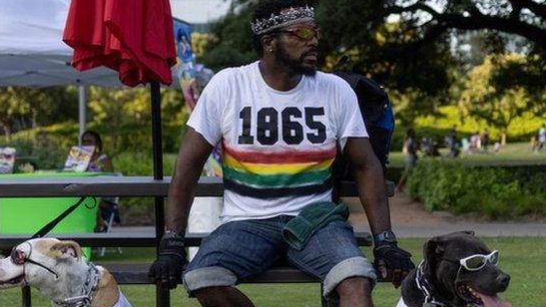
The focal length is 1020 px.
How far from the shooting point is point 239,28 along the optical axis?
84.6 ft

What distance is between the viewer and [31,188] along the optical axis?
519 cm

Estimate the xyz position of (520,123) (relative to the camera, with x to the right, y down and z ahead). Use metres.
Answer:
(15.02, -1.85, 61.41)

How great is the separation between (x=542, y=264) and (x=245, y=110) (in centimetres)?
641

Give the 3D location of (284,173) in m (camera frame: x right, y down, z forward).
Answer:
(0.06, 0.10, 4.84)

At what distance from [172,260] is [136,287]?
487cm

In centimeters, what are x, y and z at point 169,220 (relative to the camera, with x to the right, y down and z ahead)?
(-49, 32, 477)

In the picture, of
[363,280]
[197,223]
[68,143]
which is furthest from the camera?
[68,143]

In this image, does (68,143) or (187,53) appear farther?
(68,143)

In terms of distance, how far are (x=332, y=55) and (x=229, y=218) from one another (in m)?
19.0

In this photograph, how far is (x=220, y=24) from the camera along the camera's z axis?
1158 inches

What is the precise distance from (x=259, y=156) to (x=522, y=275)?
214 inches

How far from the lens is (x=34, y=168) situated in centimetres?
1454

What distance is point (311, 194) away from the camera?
16.0 feet

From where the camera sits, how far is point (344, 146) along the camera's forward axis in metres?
4.92

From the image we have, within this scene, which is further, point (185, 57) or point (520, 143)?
point (520, 143)

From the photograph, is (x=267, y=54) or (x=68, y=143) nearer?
(x=267, y=54)

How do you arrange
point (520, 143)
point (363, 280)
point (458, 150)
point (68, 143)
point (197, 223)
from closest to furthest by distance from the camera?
point (363, 280) < point (197, 223) < point (68, 143) < point (458, 150) < point (520, 143)

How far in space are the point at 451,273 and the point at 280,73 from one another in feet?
4.58

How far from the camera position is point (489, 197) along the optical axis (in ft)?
53.1

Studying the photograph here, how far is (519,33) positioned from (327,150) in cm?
2186

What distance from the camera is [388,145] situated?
526cm

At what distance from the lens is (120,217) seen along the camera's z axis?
15746mm
